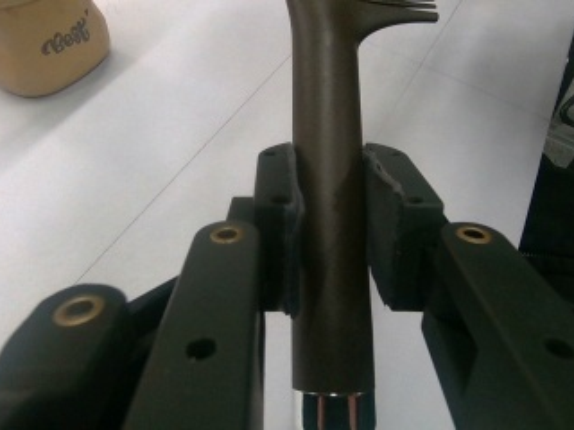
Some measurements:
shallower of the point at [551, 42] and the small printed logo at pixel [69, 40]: small printed logo at pixel [69, 40]
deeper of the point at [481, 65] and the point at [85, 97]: point at [481, 65]
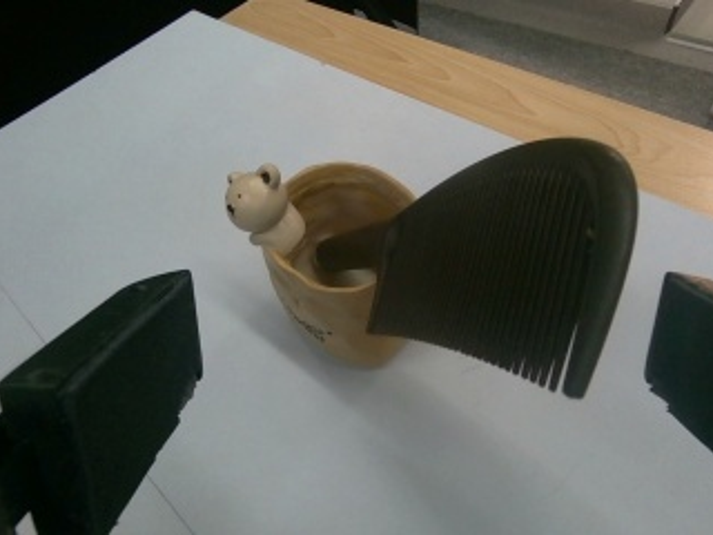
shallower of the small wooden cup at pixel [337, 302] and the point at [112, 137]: small wooden cup at pixel [337, 302]
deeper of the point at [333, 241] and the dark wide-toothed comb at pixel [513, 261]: point at [333, 241]
